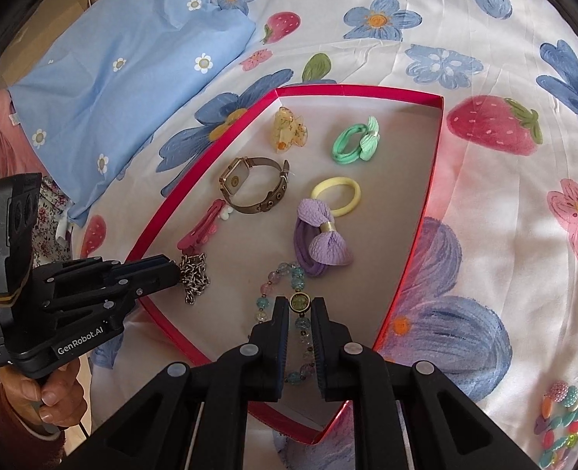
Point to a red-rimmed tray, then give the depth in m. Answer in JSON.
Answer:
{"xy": [393, 209], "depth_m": 0.150}

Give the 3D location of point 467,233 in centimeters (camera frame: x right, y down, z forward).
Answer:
(11.5, -0.2, 12.1)

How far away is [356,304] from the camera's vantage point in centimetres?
12.7

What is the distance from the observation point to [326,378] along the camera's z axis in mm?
63

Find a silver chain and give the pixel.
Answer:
[194,275]

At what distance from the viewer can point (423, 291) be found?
114 mm

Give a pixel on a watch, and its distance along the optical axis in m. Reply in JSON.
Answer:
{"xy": [252, 186], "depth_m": 0.214}

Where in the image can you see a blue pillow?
(117,86)

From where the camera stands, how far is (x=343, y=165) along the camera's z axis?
0.190m

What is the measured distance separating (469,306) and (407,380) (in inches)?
2.87

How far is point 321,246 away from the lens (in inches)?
5.41

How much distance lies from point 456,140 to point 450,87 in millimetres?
111

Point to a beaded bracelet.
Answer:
[286,279]

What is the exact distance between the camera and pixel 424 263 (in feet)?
0.404

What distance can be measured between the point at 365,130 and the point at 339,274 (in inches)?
4.98

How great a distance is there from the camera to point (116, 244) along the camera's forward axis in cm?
26.8

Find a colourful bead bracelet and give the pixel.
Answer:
(560, 429)

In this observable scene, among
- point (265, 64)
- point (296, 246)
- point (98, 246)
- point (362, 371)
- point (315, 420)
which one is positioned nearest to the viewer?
point (362, 371)

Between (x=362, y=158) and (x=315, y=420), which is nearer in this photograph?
(x=315, y=420)

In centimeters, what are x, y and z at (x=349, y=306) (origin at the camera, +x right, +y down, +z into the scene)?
(3.4, 4.0, 12.7)

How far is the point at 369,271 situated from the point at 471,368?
84mm

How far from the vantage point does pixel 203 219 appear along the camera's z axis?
0.660 ft

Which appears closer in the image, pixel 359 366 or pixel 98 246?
pixel 359 366
